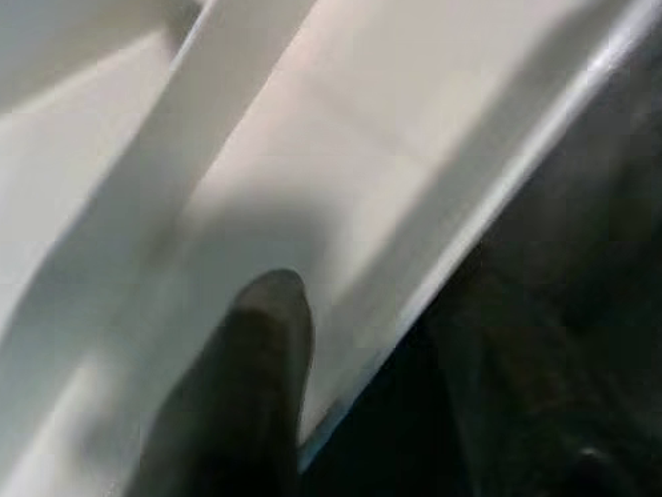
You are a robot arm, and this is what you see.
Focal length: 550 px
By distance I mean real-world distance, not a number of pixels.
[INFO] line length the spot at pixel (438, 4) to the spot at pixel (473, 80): 0.9 in
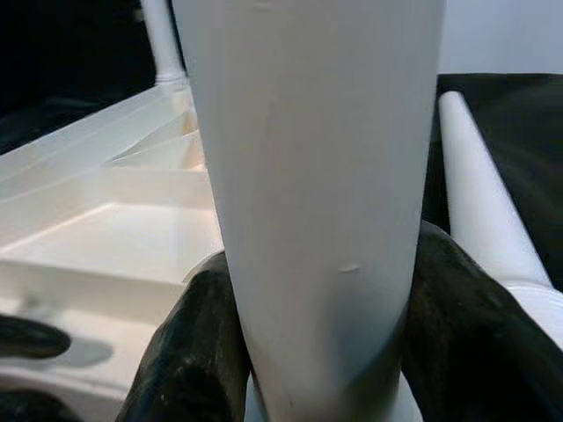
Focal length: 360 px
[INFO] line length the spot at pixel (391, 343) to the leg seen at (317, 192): 1.3 in
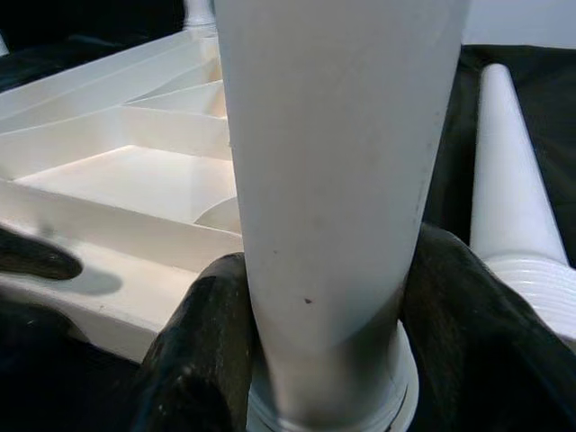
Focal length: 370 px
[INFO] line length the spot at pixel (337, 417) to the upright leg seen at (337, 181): 2.2 in
